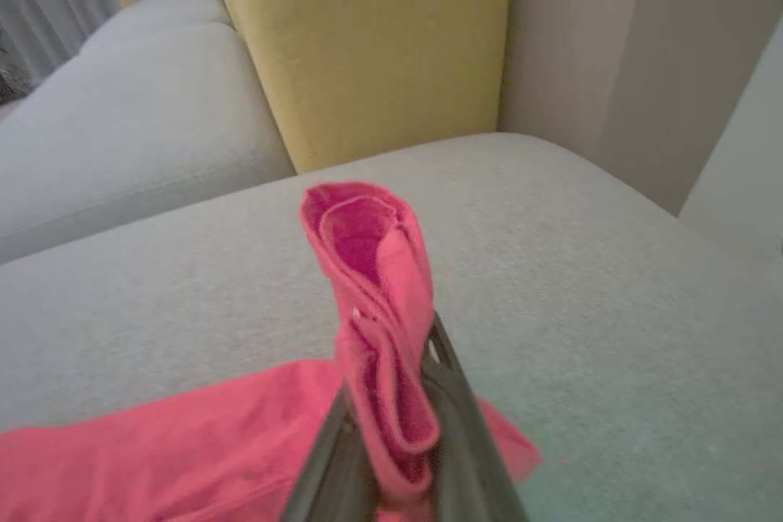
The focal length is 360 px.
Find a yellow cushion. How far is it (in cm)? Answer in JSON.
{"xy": [378, 67], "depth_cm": 41.2}
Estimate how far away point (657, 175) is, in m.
0.498
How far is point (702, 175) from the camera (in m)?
0.538
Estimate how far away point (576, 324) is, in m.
0.213
